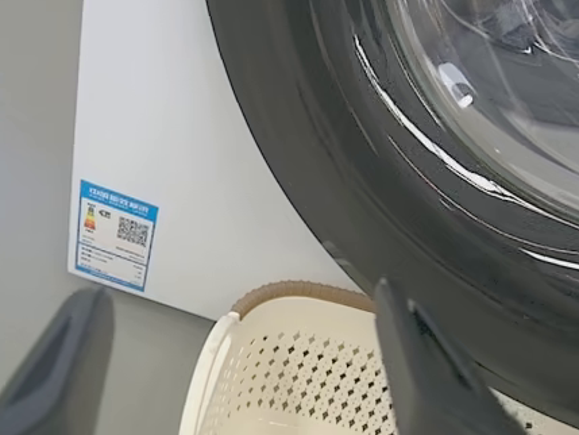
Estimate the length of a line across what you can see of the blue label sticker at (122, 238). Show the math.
Real span: about 6.6 cm
Edges: (74, 229), (151, 244)
Span in the image = sqrt((151 - 74)^2 + (244 - 229)^2) = 78 px
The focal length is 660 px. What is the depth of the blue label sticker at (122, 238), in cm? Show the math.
Depth = focal length * real span / span in the image = 660 * 6.6 / 78 = 55.8 cm
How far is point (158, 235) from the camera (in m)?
0.529
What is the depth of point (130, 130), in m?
0.466
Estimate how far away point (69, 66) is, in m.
0.828
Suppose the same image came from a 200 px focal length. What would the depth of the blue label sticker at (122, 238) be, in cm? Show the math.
Depth = focal length * real span / span in the image = 200 * 6.6 / 78 = 16.9 cm
